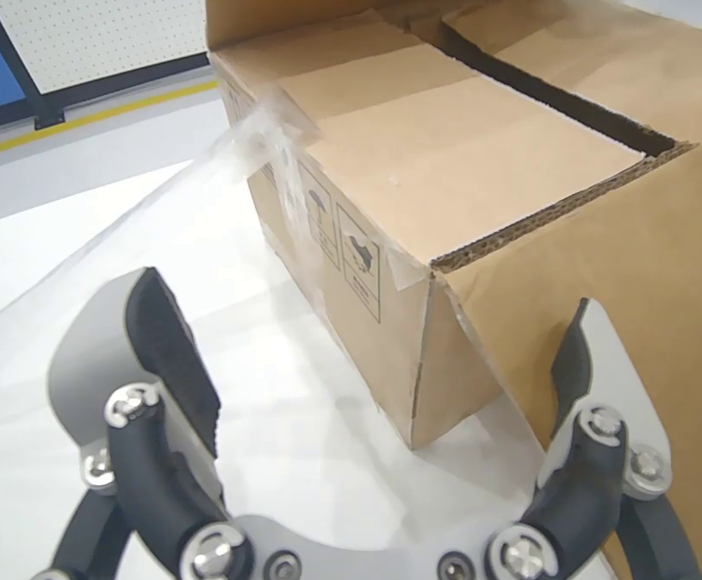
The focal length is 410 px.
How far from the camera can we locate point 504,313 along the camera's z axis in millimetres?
122

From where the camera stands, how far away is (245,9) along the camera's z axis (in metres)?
0.229

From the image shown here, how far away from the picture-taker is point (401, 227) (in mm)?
143

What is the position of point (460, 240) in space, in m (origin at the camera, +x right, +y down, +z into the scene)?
(0.036, -0.017, 0.136)

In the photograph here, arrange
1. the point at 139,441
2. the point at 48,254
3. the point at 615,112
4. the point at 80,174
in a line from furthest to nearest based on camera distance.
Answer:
the point at 80,174, the point at 48,254, the point at 615,112, the point at 139,441

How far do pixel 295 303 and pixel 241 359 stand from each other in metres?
0.061

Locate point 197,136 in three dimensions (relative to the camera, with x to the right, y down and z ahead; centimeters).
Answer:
(-66.1, -66.1, 176.9)

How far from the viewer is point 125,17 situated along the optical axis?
1830 mm

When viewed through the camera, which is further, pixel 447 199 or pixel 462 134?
pixel 462 134

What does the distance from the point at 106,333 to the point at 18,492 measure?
0.839 feet

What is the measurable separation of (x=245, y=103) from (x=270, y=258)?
0.159 meters

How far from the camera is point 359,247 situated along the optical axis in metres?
0.170

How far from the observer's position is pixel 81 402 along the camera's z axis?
0.081 metres

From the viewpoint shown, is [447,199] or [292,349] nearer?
[447,199]

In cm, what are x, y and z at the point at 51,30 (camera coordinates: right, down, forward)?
(-131.3, -112.8, 174.0)

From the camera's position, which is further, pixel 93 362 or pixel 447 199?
pixel 447 199

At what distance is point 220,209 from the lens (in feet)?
1.364

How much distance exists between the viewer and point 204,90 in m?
2.036

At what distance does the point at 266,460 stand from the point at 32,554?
13.9cm

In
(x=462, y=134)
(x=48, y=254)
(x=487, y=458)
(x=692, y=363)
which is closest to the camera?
(x=692, y=363)

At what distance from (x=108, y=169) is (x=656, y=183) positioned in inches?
75.44

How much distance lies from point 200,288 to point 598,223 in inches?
11.92

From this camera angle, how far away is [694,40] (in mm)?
229
